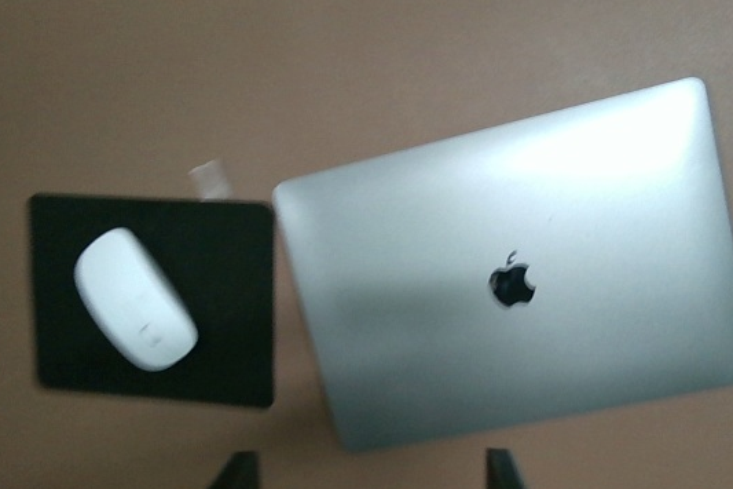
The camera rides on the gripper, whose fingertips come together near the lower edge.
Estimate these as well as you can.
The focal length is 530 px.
What move do the gripper fingers need, in their own frame, to reach the white mouse?
Options: 20 cm to the left; 2 cm up; 24 cm forward | 20 cm to the right; 2 cm down; 24 cm forward | 20 cm to the right; 2 cm up; 24 cm forward | 20 cm to the left; 2 cm down; 24 cm forward

20 cm to the left; 2 cm up; 24 cm forward

